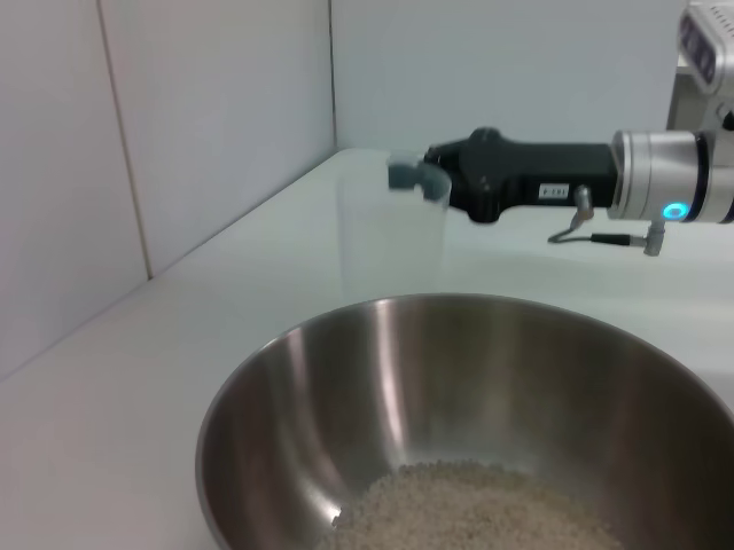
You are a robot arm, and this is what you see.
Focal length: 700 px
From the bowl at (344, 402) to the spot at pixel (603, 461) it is 13.6 centimeters.
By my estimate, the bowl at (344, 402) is 38.0 centimeters from the camera.
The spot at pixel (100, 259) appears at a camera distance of 53.7 centimeters.
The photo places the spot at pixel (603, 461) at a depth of 35.5 centimeters.
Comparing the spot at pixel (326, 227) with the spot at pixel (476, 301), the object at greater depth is the spot at pixel (326, 227).
